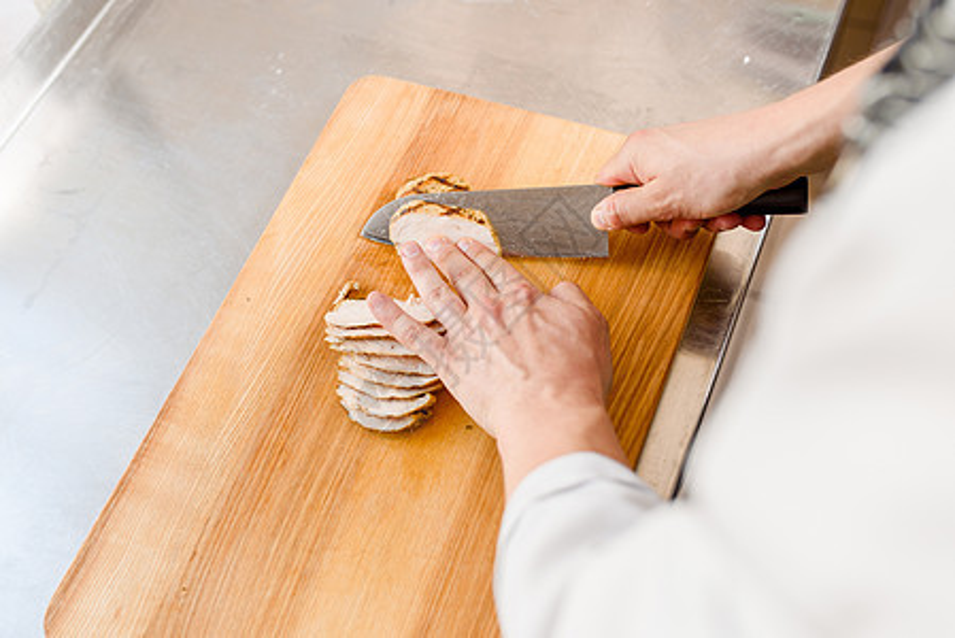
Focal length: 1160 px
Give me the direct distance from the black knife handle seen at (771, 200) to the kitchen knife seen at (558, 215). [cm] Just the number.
14.2
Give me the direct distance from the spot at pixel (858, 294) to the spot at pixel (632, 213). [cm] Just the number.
34.7
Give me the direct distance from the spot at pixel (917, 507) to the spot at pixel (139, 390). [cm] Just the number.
59.8
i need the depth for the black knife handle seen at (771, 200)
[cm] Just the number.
75.3
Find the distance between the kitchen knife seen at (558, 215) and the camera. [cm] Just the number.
79.7
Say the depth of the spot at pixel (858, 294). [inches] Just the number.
17.0
